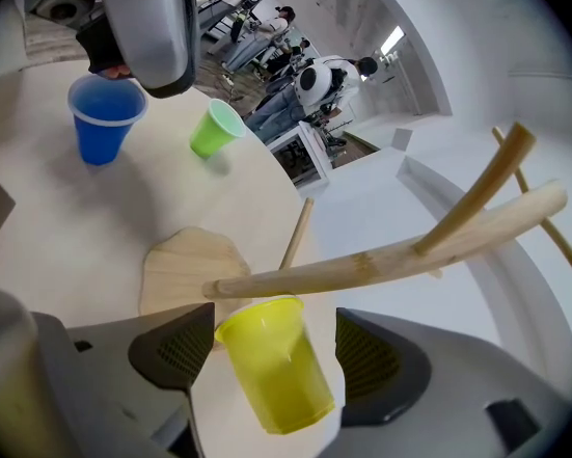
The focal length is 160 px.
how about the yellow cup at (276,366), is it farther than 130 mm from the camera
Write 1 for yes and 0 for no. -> 0
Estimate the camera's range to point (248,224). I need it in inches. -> 11.5 in
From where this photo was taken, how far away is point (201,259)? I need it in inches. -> 7.1 in
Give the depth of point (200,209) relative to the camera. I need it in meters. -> 0.208 m
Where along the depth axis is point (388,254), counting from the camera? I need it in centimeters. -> 8.1 cm
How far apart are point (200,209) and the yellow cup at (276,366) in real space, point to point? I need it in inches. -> 8.3 in
